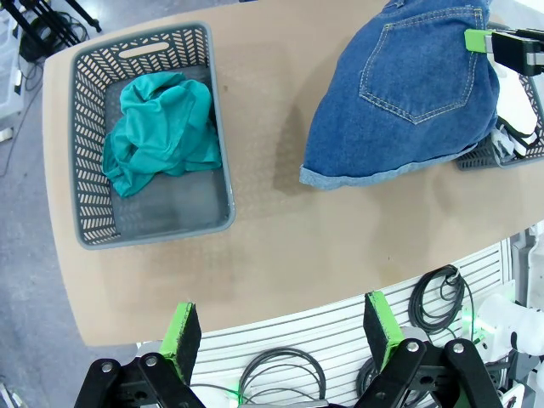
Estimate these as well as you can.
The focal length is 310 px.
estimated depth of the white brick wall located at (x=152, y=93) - White brick wall not found
the denim shorts located at (x=408, y=94) z-depth - 281 mm
the spot at pixel (x=112, y=19) observed depth - 1307 mm
the spot at pixel (x=35, y=188) depth estimate - 1251 mm
